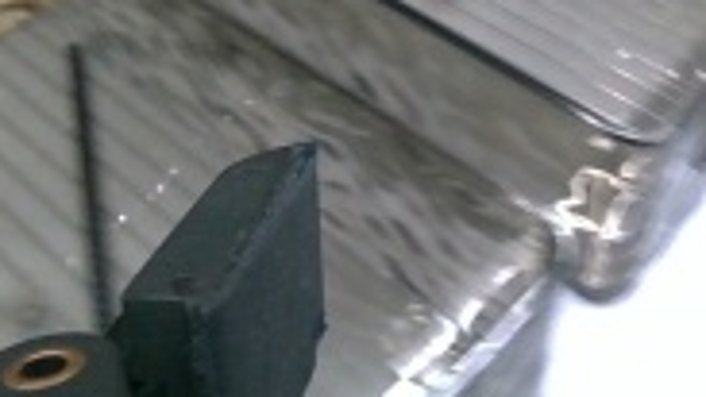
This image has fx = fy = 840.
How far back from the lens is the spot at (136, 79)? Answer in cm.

30.6cm

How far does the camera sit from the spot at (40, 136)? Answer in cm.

30.1cm

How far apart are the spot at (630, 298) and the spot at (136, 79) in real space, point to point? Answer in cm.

18.4cm

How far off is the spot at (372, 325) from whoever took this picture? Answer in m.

0.243m

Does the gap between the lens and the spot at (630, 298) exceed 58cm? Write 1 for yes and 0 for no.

0

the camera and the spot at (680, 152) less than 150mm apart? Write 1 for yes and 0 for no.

0

